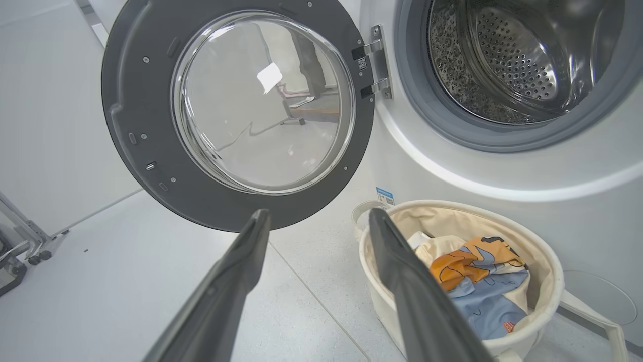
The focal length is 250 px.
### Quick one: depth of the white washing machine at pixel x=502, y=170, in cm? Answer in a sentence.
The camera sees the white washing machine at pixel x=502, y=170 at a depth of 42.3 cm.

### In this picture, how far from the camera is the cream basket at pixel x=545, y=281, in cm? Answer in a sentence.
The estimated depth of the cream basket at pixel x=545, y=281 from the camera is 33.6 cm.

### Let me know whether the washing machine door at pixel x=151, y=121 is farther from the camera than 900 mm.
no

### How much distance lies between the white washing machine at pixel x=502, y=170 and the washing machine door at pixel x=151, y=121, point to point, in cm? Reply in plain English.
Straight-line distance, the white washing machine at pixel x=502, y=170 to the washing machine door at pixel x=151, y=121: 57.6 cm.

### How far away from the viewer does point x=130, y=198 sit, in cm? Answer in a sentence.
The range from the camera to point x=130, y=198 is 194.6 cm.

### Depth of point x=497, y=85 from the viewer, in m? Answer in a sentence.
The distance from the camera to point x=497, y=85 is 0.651 m.

